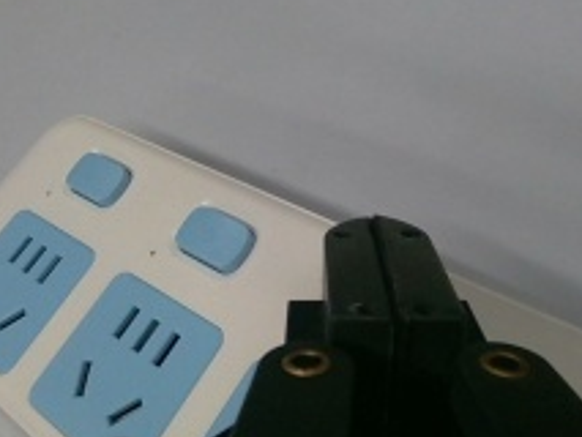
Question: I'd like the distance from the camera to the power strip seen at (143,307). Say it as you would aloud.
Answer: Thirteen centimetres

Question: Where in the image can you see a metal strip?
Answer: Not visible

